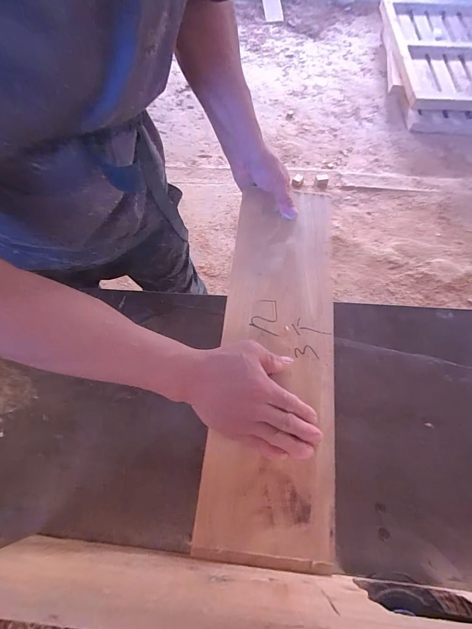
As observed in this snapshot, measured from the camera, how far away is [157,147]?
0.540m

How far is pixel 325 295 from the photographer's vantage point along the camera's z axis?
17.99 inches

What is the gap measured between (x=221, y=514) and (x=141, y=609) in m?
0.118

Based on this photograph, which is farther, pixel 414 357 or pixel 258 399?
pixel 414 357

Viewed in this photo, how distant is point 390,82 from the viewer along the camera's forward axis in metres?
1.980

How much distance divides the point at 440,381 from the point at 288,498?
26.6cm

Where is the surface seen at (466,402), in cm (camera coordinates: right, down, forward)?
(31.4, 12.0, 42.2)

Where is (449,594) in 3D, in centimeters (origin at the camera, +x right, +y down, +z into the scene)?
(22.6, 29.6, 32.8)

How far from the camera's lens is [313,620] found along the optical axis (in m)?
0.238

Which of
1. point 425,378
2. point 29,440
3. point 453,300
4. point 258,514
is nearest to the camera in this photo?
point 258,514

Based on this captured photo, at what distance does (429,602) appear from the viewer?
1.081 feet

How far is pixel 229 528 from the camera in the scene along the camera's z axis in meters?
0.337

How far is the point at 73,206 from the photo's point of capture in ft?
1.223

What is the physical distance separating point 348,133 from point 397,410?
78.33 inches

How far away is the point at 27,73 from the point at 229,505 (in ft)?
1.377

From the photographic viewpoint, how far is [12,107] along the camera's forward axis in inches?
8.40

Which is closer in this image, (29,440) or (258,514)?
(258,514)

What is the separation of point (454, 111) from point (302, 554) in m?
2.697

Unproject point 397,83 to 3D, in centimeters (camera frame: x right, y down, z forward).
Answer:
(102.3, -146.0, 196.1)

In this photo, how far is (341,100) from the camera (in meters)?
2.020

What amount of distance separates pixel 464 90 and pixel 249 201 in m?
2.427

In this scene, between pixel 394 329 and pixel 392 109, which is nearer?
pixel 394 329

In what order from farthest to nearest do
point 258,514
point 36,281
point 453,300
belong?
point 453,300, point 258,514, point 36,281
